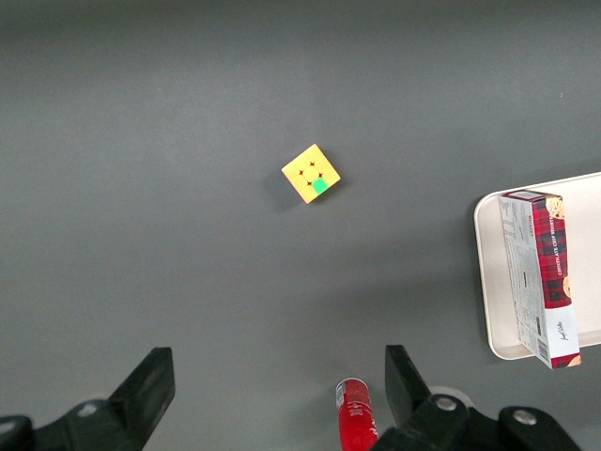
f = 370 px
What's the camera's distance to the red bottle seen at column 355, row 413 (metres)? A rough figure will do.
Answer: 0.50m
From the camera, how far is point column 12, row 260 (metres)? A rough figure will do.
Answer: 0.54m
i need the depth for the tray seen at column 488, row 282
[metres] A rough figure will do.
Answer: 0.55m
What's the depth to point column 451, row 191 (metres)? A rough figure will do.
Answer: 0.53m
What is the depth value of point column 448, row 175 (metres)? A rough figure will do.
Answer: 0.53m
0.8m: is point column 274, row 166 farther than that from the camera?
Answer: no
